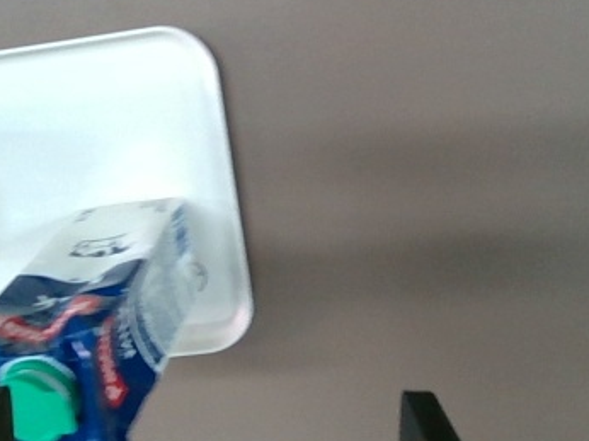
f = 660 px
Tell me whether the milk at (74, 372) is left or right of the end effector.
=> Left, that's it.
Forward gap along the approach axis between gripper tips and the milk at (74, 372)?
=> Roughly 9.1 centimeters ahead of the tips.
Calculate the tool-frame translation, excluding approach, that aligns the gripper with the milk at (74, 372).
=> It's 6.0 centimeters to the left and 3.1 centimeters down in the gripper's frame.
